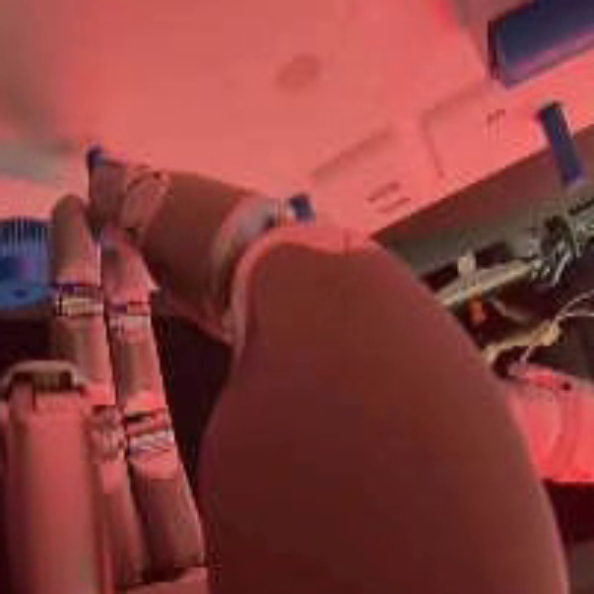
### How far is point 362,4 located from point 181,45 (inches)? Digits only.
2.4

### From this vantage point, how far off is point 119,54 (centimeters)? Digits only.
10.6

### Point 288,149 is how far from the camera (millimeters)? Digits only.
193

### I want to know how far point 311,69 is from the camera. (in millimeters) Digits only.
147

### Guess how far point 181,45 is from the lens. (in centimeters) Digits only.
11.3

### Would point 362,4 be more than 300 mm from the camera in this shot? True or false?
False.

